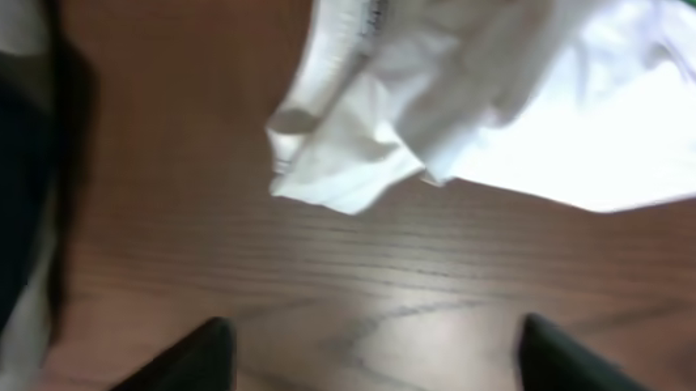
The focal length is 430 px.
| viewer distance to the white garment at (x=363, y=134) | 197 mm |
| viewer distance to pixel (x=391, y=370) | 268 mm |
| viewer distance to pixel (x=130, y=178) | 250 mm |
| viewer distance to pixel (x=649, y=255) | 231 mm |
